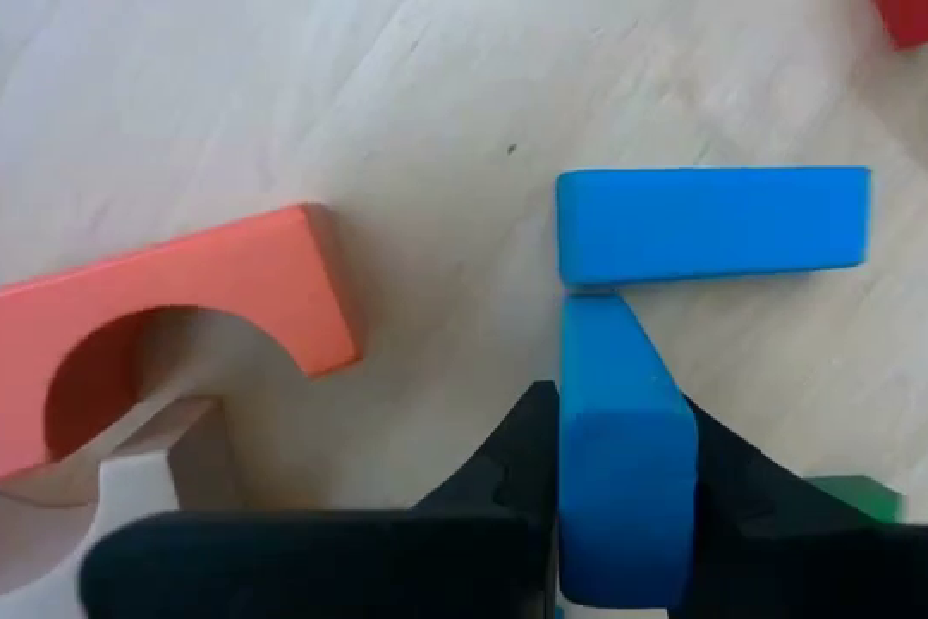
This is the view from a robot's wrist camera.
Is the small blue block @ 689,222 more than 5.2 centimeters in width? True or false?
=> False.
